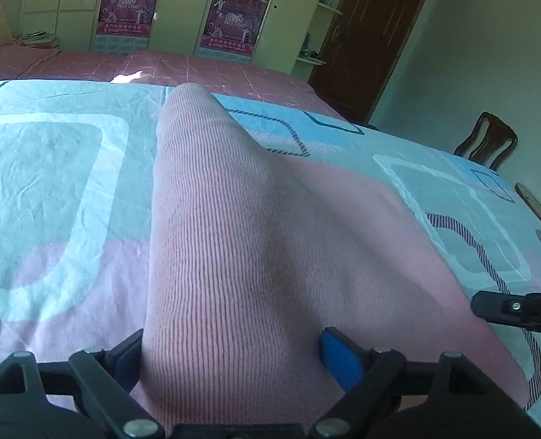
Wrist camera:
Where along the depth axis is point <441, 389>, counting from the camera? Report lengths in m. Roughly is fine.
0.07
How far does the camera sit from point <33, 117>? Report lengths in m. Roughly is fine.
0.28
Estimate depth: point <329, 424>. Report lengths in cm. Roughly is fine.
6
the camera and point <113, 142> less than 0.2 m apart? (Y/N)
N
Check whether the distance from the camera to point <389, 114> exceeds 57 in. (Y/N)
Y
